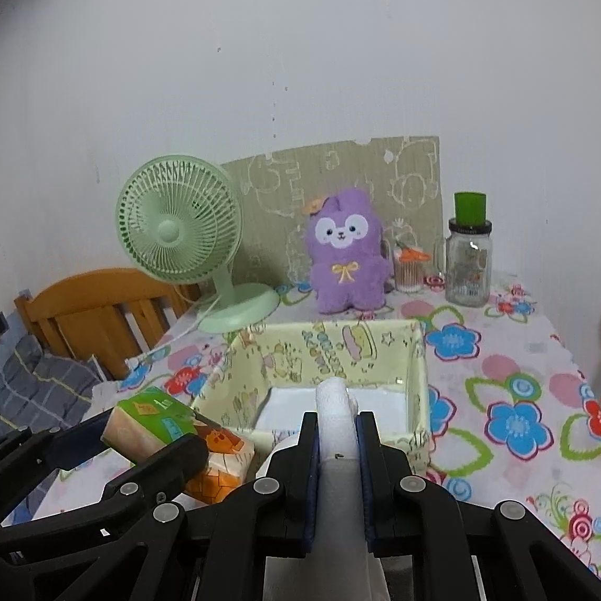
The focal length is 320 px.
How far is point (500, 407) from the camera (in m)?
0.33
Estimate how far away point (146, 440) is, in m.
0.12
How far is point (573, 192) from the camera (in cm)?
47.6
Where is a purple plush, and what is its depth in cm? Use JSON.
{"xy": [349, 273], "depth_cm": 51.9}
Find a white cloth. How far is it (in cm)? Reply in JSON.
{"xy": [334, 588], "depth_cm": 6.3}
